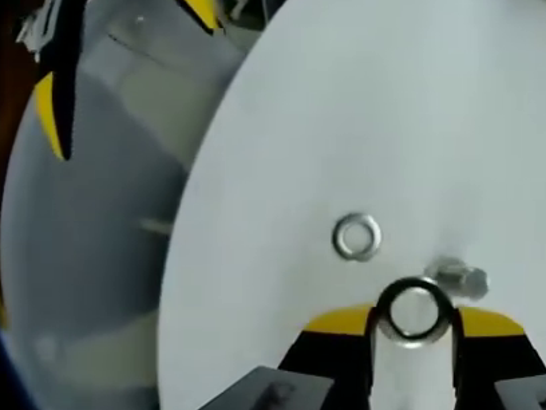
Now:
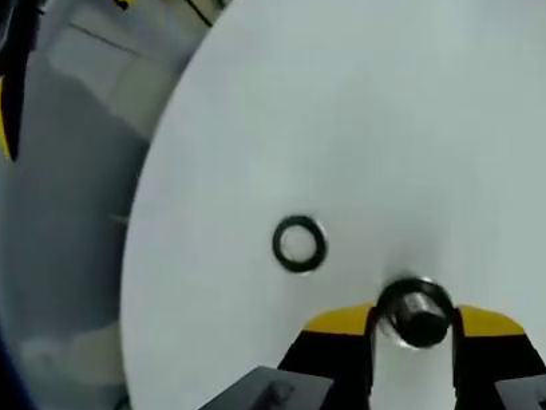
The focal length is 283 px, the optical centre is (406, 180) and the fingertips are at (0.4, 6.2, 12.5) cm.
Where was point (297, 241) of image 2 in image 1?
[355, 234]
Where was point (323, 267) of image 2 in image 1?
[375, 254]
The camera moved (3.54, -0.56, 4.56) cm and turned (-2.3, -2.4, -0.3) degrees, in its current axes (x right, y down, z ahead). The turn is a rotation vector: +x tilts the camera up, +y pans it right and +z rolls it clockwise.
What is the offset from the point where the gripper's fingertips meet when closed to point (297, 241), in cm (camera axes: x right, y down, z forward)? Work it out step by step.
Same point in image 1: (355, 234)
Lens distortion: too large to triangulate
Depth ≈ 16.1 cm
Right of the camera ≈ -6.7 cm
Down from the camera ≈ 3.7 cm
Offset = (right, down, depth) − fingertips = (-6.7, 3.7, 16.1) − (0.4, 6.2, 12.5) = (-7.1, -2.5, 3.6) cm
Between the fingers? no
